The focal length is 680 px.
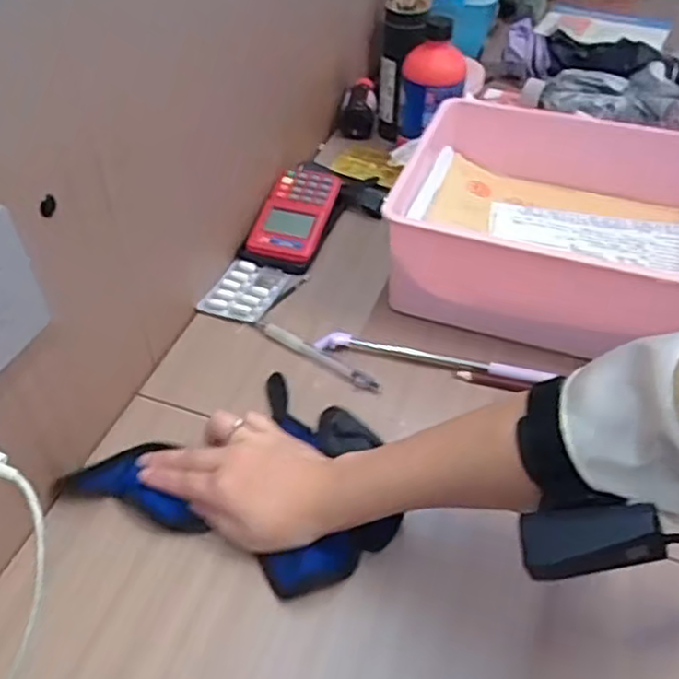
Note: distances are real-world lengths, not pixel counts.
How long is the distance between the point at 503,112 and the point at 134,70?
22.35 inches

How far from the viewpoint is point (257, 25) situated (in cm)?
103.9

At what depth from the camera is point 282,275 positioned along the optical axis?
68.5 centimetres

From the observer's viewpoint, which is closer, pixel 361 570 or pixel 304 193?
pixel 361 570

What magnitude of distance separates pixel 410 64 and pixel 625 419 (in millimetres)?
552

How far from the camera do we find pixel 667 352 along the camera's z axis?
33.8 cm

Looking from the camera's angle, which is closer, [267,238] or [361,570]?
[361,570]

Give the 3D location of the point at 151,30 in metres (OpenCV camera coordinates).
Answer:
(-0.275, -0.450, 0.994)

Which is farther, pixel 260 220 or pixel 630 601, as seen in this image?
pixel 260 220

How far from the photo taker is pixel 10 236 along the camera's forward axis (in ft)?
1.29

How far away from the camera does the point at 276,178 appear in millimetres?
762

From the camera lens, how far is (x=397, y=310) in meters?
0.65

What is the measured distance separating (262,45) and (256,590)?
88.8 centimetres

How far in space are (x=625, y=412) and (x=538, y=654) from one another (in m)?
0.18

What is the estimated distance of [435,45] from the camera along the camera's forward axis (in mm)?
779

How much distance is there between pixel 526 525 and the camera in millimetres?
372

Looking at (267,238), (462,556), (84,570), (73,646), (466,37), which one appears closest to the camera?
(73,646)

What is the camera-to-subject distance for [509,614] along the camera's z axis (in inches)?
17.86

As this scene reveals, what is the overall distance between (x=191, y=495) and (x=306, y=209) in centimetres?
37.0

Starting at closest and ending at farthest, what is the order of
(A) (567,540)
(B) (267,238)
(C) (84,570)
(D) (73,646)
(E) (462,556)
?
(A) (567,540), (D) (73,646), (C) (84,570), (E) (462,556), (B) (267,238)

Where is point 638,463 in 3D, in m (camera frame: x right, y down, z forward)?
(0.151, 0.063, 0.346)

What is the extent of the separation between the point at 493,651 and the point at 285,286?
38.6 cm

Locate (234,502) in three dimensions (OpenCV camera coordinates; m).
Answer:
(-0.072, 0.111, 0.458)
